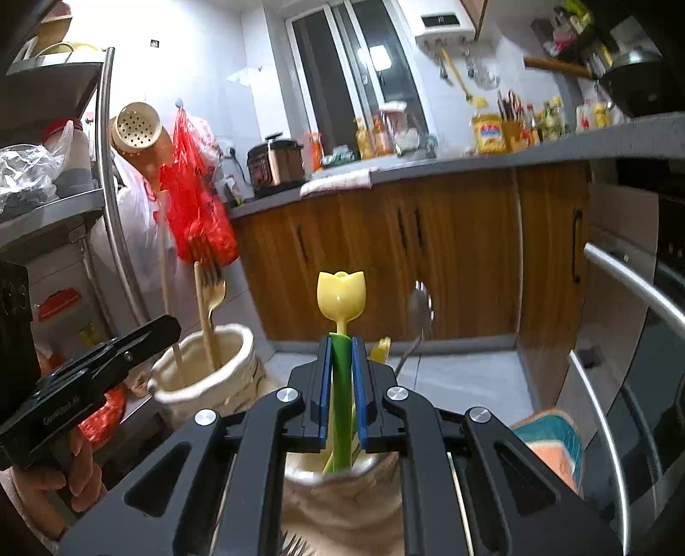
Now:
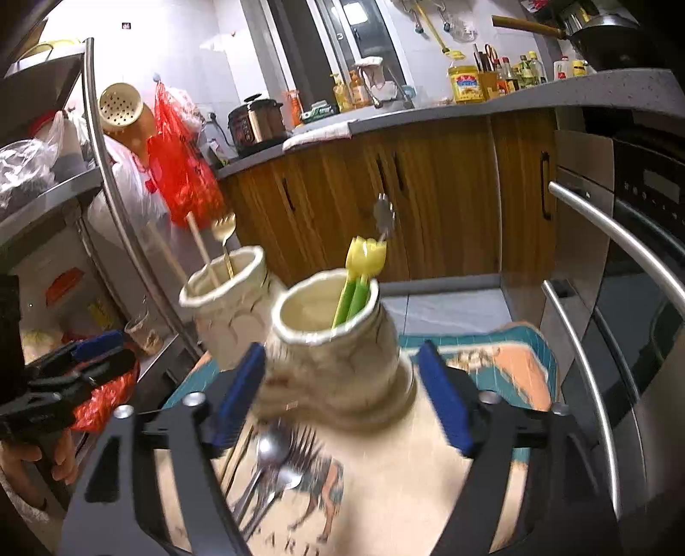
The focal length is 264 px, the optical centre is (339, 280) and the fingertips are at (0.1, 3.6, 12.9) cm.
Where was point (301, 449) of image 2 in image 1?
[287, 554]
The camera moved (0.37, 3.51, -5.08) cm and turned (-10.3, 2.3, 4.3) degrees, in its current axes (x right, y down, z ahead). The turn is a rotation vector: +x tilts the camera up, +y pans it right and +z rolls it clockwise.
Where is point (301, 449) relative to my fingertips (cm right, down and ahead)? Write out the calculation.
In image 1: (287, 554)
Lens distortion: too large to triangulate
Depth by eye ≈ 20.0 cm
Right of the camera ≈ -3.4 cm
Down from the camera ≈ 15.2 cm
Offset = (right, down, depth) - fingertips = (-3.4, 15.2, 20.0) - (0.1, 3.6, 12.9) = (-3.5, 11.6, 7.1) cm
If I closed now, would that point be between the fingertips? no
